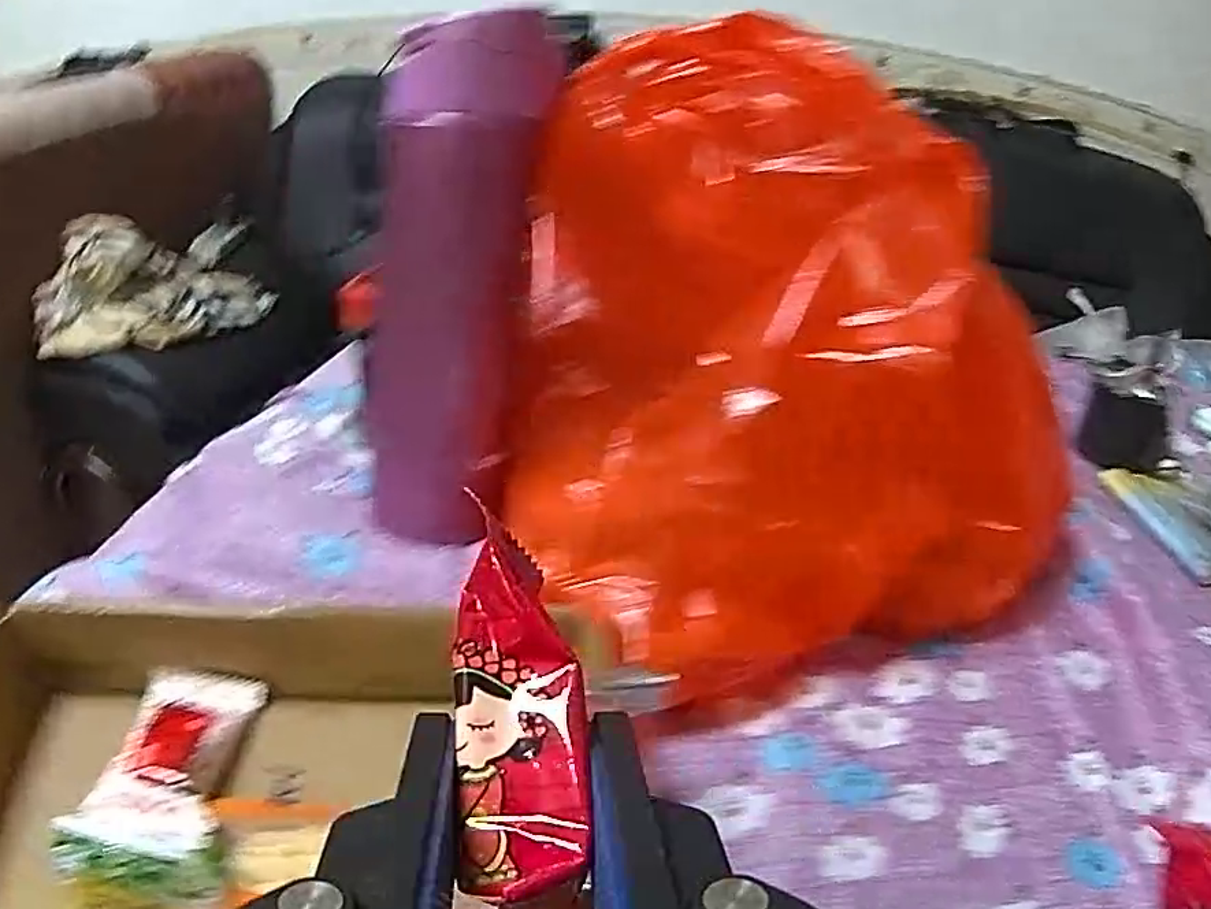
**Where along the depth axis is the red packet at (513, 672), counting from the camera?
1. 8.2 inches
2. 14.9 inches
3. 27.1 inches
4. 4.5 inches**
4.

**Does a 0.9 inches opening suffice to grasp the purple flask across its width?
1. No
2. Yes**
1.

